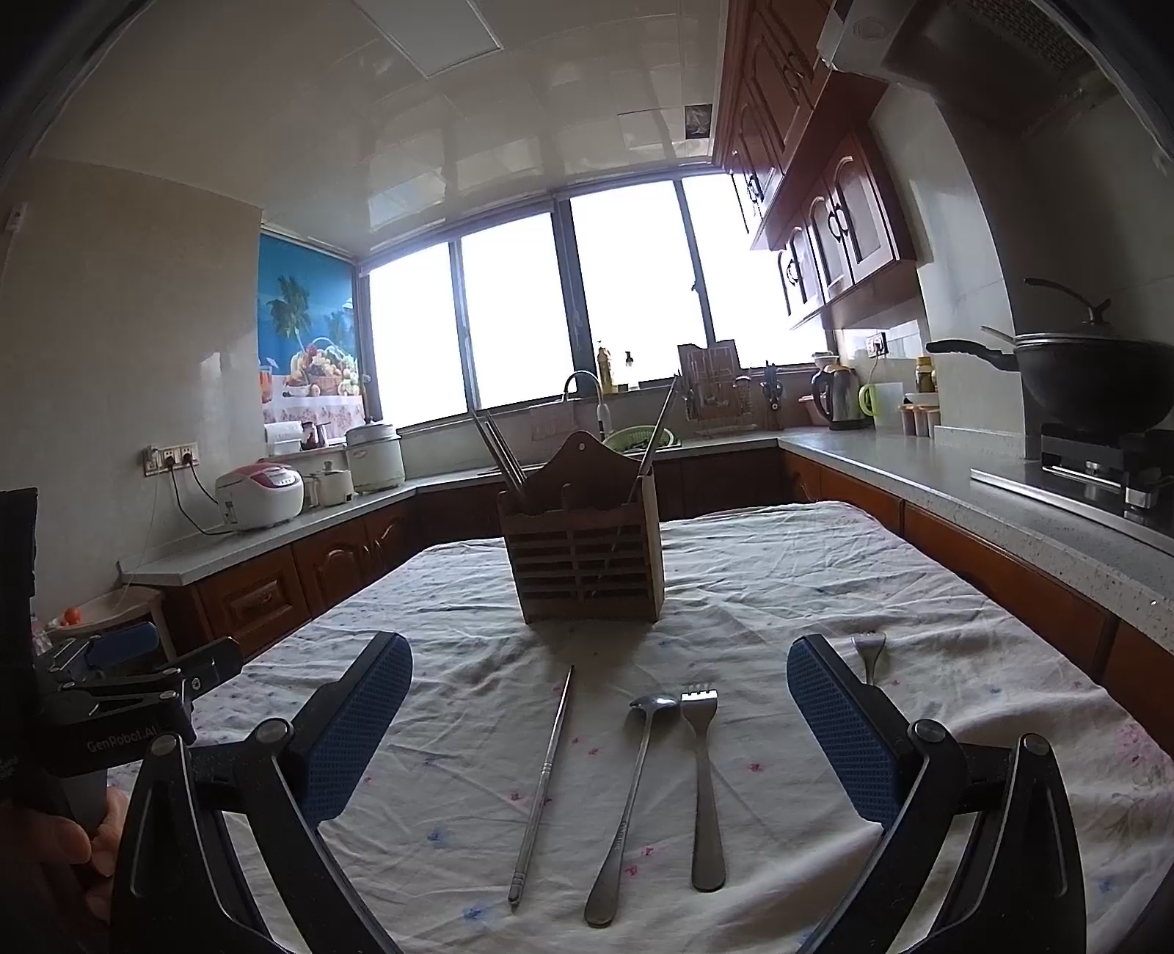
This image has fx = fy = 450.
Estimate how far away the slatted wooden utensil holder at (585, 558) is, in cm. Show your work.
Physical size ≈ 19.2 cm
Edges: (571, 434), (588, 618)
Apparent size = √((588 - 571)² + (618 - 434)²) = 185 px
Distance = focal length · physical size / apparent size = 450 · 19.2 / 185 = 46.7 cm
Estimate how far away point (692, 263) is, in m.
2.105
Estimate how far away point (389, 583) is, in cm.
66.0
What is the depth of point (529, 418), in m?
2.212
